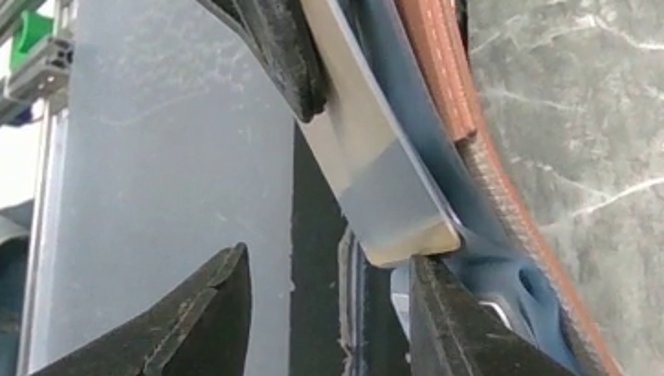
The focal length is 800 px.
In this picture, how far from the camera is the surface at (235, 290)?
Roughly 12.7 centimeters.
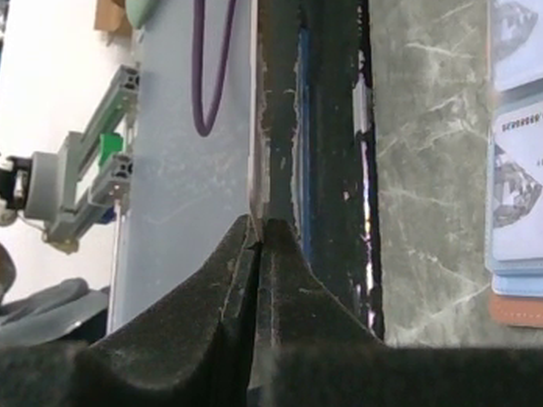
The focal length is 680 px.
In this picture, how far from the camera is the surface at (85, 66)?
Roughly 278.6 centimeters.
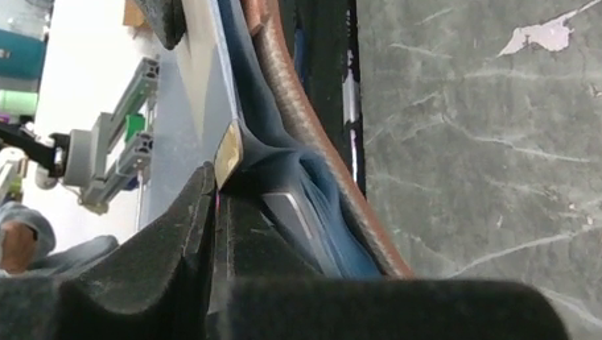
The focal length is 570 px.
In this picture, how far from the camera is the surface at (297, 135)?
Roughly 11.8 centimeters.
